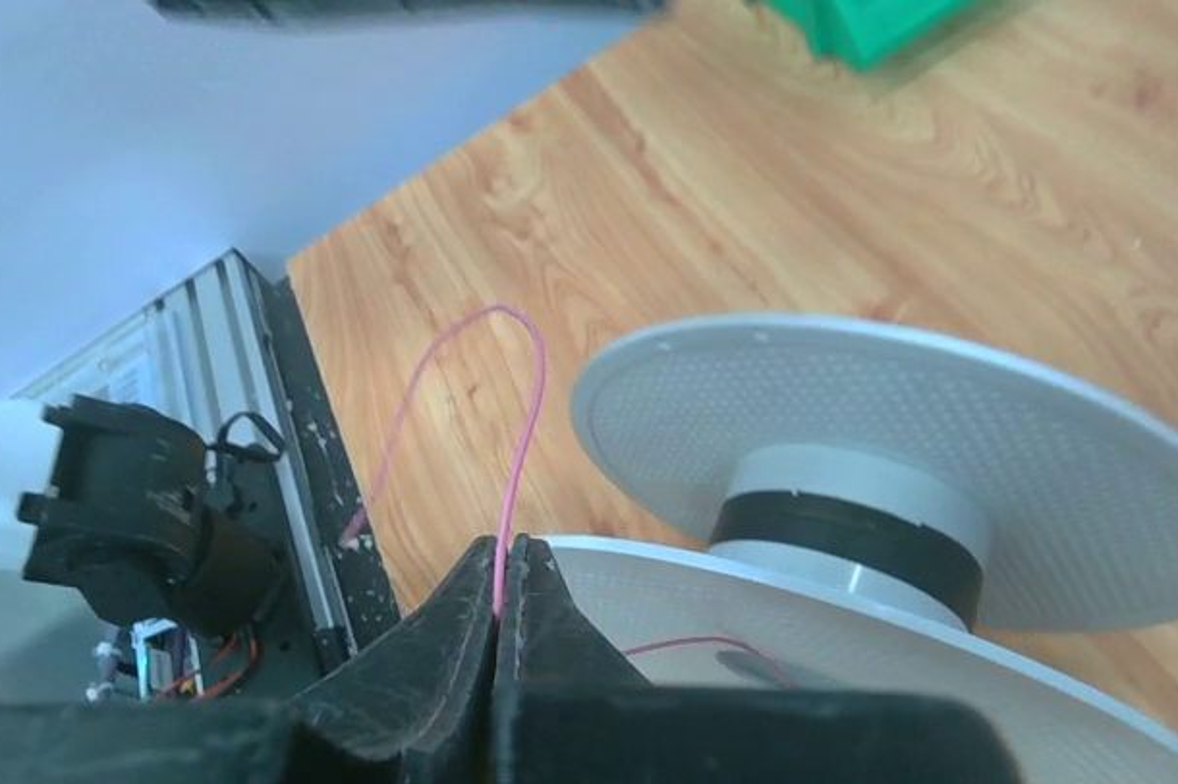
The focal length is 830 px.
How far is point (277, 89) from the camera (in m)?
0.579
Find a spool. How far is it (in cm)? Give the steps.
Position in the image: (925, 497)
Edge pixels: (574, 409), (1147, 625)
Apparent size = sqrt((1147 - 574)^2 + (625 - 409)^2) = 612 px
Actual size: about 17.7 cm
Distance = focal length * actual size / apparent size = 830 * 17.7 / 612 = 24.0 cm
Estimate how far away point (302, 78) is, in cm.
57.9
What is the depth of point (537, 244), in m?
0.527
